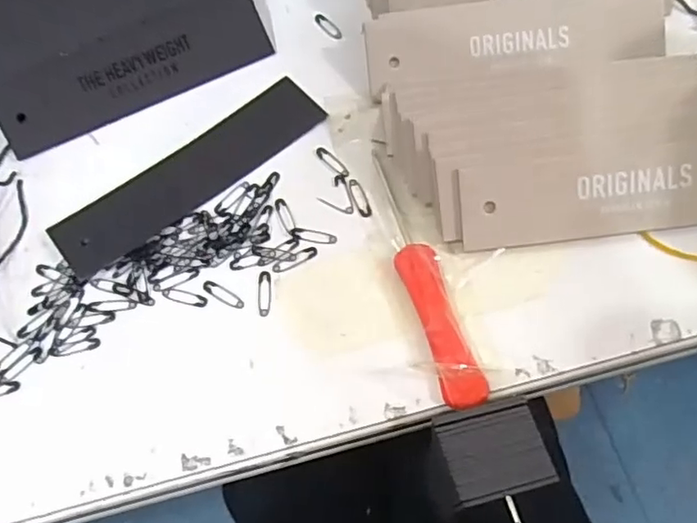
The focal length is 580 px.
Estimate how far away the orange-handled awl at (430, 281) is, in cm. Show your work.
Opposite edges: (376, 149), (471, 407)
Real size ~ 10.6 cm
Size in pixels = sqrt((471 - 376)**2 + (407 - 149)**2) = 275 px
Distance = focal length * real size / size in pixels = 580 * 10.6 / 275 = 22.4 cm
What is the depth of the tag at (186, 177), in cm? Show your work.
Opposite edges: (63, 257), (312, 99)
Real size ~ 12.8 cm
Size in pixels = sqrt((312 - 63)**2 + (257 - 99)**2) = 295 px
Distance = focal length * real size / size in pixels = 580 * 12.8 / 295 = 25.2 cm
